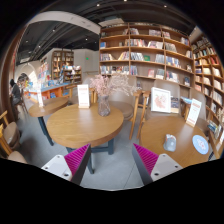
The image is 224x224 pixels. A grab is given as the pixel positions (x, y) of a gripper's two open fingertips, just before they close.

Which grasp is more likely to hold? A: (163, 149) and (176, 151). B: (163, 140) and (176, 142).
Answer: B

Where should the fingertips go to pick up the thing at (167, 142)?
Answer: [[163, 140], [176, 144]]

